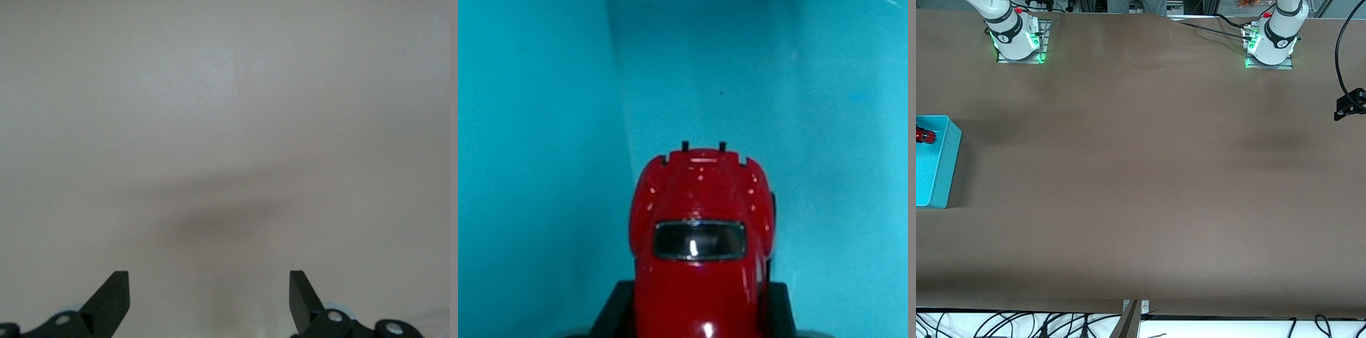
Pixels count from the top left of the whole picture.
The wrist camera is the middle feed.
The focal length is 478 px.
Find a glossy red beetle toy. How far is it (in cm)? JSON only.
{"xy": [699, 297], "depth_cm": 12.5}
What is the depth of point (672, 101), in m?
0.201
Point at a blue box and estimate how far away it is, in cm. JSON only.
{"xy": [487, 112], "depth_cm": 13.9}
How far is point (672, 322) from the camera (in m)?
0.124
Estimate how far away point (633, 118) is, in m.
0.207
